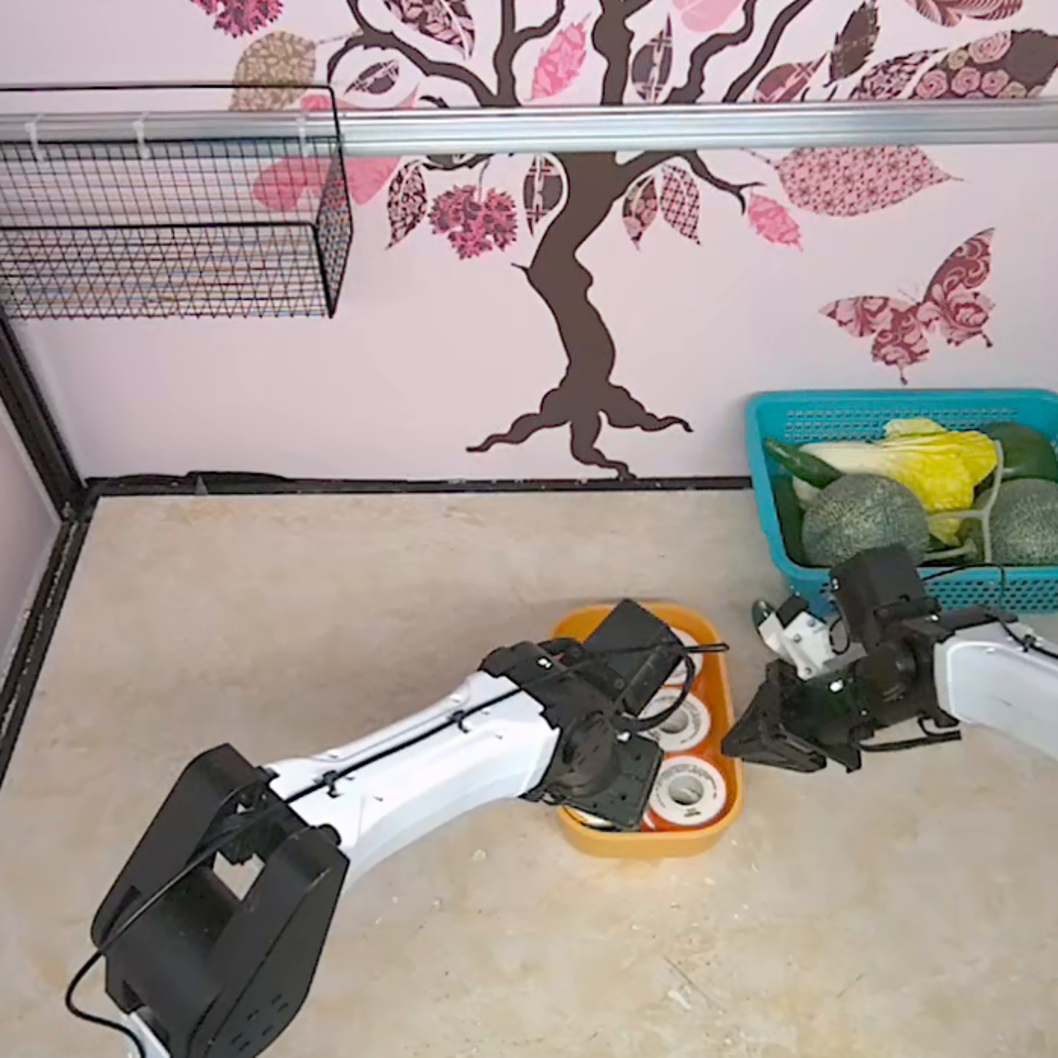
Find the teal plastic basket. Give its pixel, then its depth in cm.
(779, 416), 118.3 cm
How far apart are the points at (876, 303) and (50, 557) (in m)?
0.940
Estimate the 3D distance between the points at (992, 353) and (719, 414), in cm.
28.9
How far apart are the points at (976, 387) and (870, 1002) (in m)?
0.662
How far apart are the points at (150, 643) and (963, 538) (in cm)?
82.8
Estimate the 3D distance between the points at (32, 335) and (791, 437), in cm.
81.2
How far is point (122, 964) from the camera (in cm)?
51.2
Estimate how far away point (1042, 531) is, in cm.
103.9
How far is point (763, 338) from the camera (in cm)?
114.6
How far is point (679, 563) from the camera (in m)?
1.170
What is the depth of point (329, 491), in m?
1.262
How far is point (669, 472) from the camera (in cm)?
126.5
